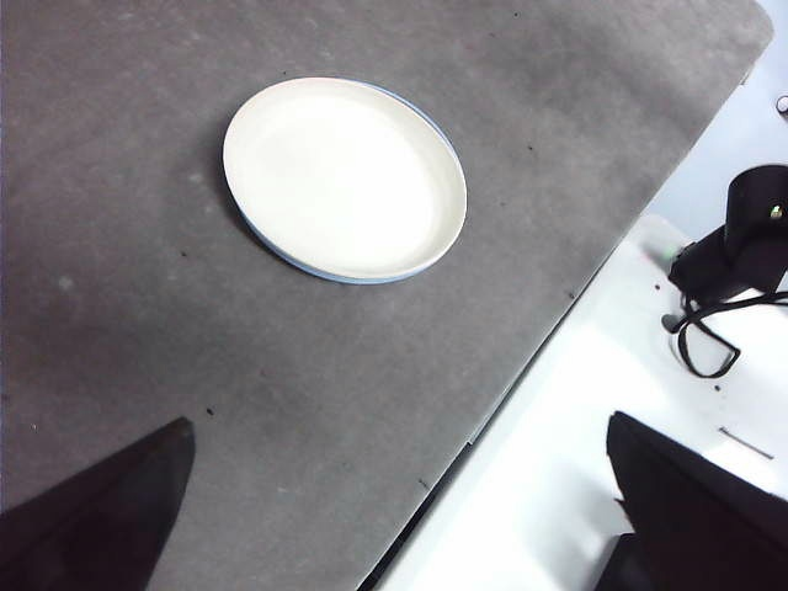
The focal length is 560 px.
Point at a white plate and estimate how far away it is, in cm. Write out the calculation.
Position in the image: (346, 180)
Opposite edges: (227, 180), (464, 180)
Apparent size = 464 - 227 = 237 px
True size ~ 20.2 cm
Distance = focal length * true size / apparent size = 560 * 20.2 / 237 = 47.7 cm
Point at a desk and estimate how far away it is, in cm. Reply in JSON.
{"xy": [122, 185], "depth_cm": 43.3}
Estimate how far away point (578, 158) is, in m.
0.59
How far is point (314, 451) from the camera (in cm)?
39.7
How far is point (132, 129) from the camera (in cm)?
45.4
